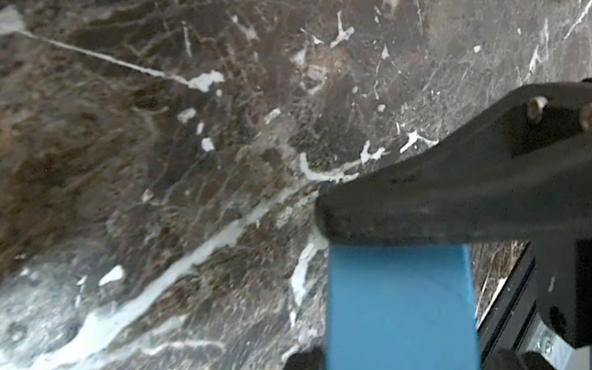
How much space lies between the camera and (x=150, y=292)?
151 millimetres

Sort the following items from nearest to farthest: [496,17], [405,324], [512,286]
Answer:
[405,324], [496,17], [512,286]

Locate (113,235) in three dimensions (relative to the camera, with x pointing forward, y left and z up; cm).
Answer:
(14.2, 4.4, -1.0)

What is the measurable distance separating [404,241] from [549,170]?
0.030m

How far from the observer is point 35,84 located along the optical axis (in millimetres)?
123

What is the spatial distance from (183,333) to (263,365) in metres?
0.036

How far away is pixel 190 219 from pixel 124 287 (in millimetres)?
22

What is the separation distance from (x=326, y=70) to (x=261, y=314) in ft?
0.262

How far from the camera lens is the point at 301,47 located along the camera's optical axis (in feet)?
0.559

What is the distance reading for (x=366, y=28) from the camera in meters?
0.191

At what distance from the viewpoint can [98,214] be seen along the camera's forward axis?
5.44 inches

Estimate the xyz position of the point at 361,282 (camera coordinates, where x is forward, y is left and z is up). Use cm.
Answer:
(10.0, -1.3, -1.7)

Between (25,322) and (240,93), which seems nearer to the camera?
(25,322)

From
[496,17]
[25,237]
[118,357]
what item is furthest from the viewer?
[496,17]

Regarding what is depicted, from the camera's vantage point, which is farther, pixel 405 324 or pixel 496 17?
pixel 496 17

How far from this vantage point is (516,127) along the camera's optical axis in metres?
0.123

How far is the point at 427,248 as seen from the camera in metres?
0.101

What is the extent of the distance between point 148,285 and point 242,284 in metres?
0.031

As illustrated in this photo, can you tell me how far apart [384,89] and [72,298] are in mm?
125

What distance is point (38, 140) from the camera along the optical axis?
126 millimetres

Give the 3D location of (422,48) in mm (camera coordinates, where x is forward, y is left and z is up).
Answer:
(217, -58, 58)

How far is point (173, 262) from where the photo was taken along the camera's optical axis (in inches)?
6.06

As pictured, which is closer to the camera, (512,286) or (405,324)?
(405,324)
